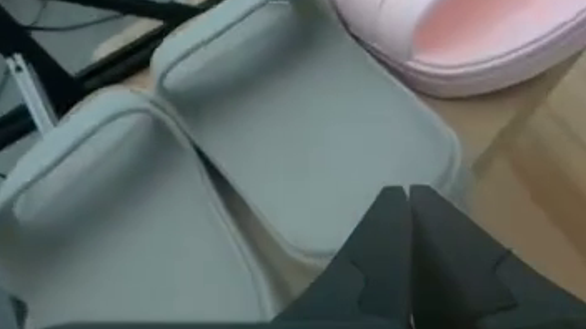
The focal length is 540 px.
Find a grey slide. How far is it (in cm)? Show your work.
Position in the image: (308, 125)
Edge pixels: (232, 187), (381, 67)
Span in pixels = sqrt((381 - 232)^2 + (187 - 67)^2) = 191 px
Physical span ≈ 8.2 cm
Depth = focal length * physical span / span in pixels = 540 * 8.2 / 191 = 23.2 cm
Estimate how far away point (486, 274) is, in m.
0.069
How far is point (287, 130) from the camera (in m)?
0.232
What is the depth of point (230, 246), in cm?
20.4
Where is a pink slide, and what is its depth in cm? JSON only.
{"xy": [471, 2], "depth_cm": 23.8}
